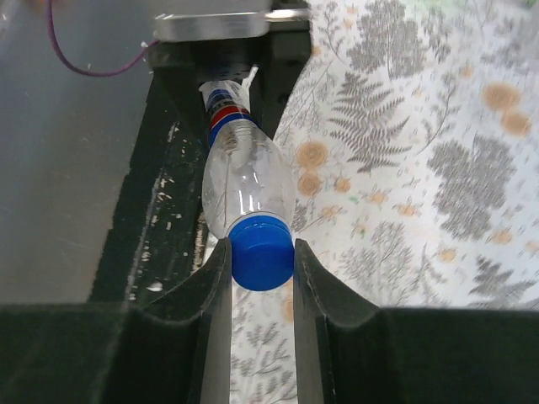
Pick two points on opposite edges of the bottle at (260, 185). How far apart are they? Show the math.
True size ≈ 5.2 cm
Edges: (202, 186), (293, 185)
Size in the image = √((293 - 202)² + (186 - 185)²) = 91 px
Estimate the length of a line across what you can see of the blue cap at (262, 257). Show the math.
True size ≈ 3.3 cm
Edges: (258, 216), (266, 289)
Size in the image = √((266 - 258)² + (289 - 216)²) = 73 px
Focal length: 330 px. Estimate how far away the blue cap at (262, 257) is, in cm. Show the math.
Distance = focal length × true size / size in the image = 330 × 3.3 / 73 = 14.9 cm
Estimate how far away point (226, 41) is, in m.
0.170
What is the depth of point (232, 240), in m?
0.145
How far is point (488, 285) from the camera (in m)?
0.325
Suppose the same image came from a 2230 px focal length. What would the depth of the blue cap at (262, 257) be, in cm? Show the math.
Distance = focal length × true size / size in the image = 2230 × 3.3 / 73 = 100.8 cm
